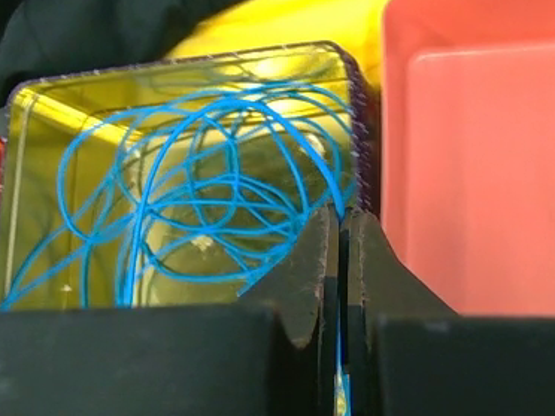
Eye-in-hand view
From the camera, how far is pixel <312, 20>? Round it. It's roughly 29 centimeters from the lens.
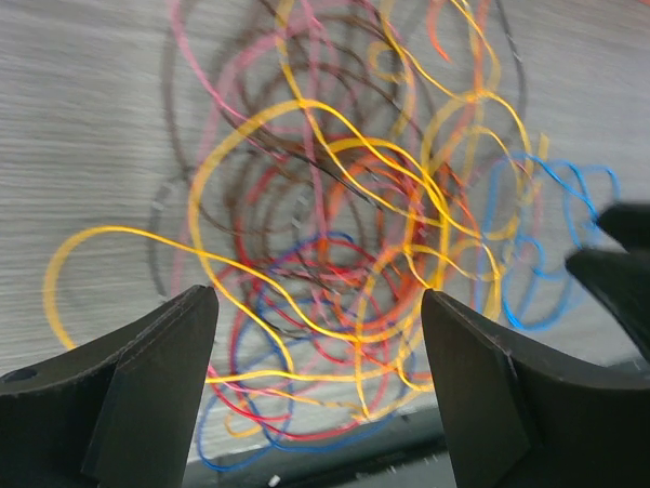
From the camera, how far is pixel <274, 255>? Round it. It's roughly 24 centimeters from the lens.
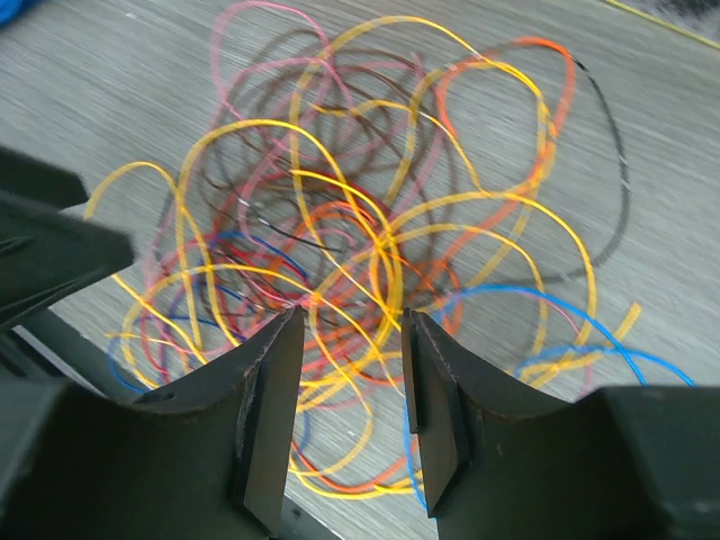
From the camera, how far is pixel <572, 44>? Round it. It's roughly 23 centimeters from the lens.
